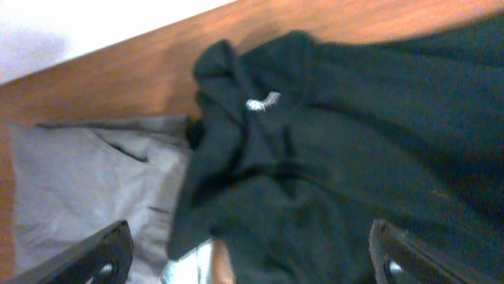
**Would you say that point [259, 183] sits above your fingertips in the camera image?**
yes

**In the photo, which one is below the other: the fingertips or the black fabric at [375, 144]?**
the fingertips

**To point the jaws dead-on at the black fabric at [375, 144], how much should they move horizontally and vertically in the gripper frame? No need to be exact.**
right by 14 cm, down by 5 cm

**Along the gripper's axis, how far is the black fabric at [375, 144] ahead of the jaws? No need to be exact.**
~18 cm

